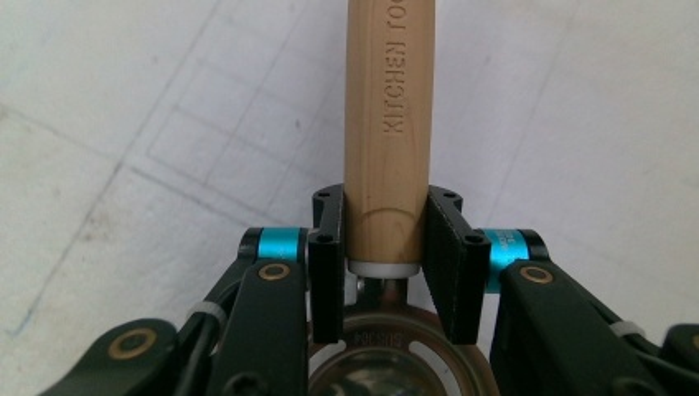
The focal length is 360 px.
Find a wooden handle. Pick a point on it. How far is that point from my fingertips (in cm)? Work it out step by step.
Where the fingertips would meet: pixel (380, 221), depth ≈ 11.4 cm
Wooden handle: pixel (391, 23), depth ≈ 8.9 cm
Ahead = object depth - fingertip depth = 8.9 - 11.4 = -2.5 cm
Right of the fingertips ≈ 0.1 cm
Down from the fingertips ≈ -5.1 cm
Distance = √(ahead² + right² + down²) = √((-2.5)² + 0.1² + (-5.1)²) = 5.7 cm
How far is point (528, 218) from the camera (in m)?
0.124
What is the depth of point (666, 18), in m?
0.138
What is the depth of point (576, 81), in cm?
13.3
